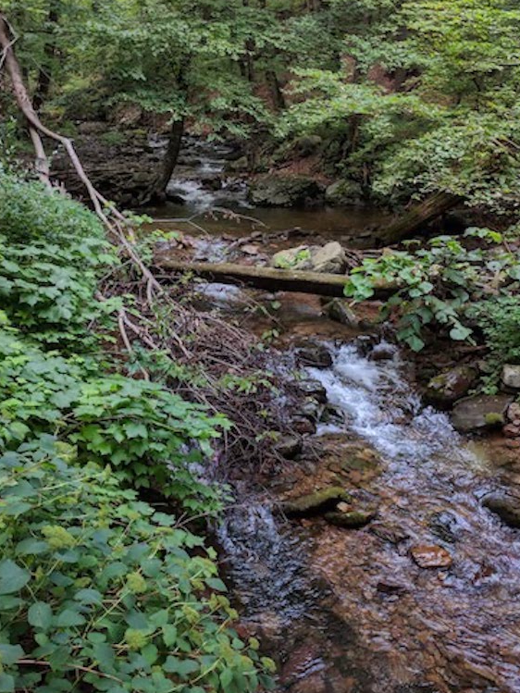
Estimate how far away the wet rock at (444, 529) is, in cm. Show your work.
Edge pixels: (444, 510), (444, 541)
Actual span ≈ 24.9 cm
Apparent span = 541 - 510 = 31 px
Focal length ≈ 530 px
Depth = focal length * actual span / apparent span = 530 * 24.9 / 31 = 425.7 cm
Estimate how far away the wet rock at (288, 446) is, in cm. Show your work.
Edge pixels: (274, 448), (302, 448)
Actual span ≈ 24.6 cm
Apparent span = 302 - 274 = 28 px
Depth = focal length * actual span / apparent span = 530 * 24.6 / 28 = 465.6 cm
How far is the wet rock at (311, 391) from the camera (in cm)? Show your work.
Edge pixels: (296, 382), (327, 398)
Actual span ≈ 37.6 cm
Apparent span = sqrt((327 - 296)^2 + (398 - 382)^2) = 35 px
Depth = focal length * actual span / apparent span = 530 * 37.6 / 35 = 569.4 cm
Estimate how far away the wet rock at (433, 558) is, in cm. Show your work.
Edge pixels: (410, 556), (451, 556)
Actual span ≈ 29.8 cm
Apparent span = 451 - 410 = 41 px
Depth = focal length * actual span / apparent span = 530 * 29.8 / 41 = 385.2 cm
